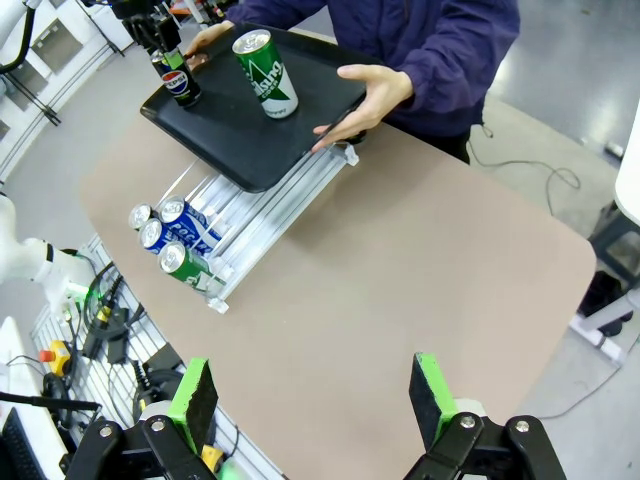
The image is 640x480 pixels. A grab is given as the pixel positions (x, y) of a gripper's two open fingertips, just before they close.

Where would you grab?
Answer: [[235, 68], [283, 46]]

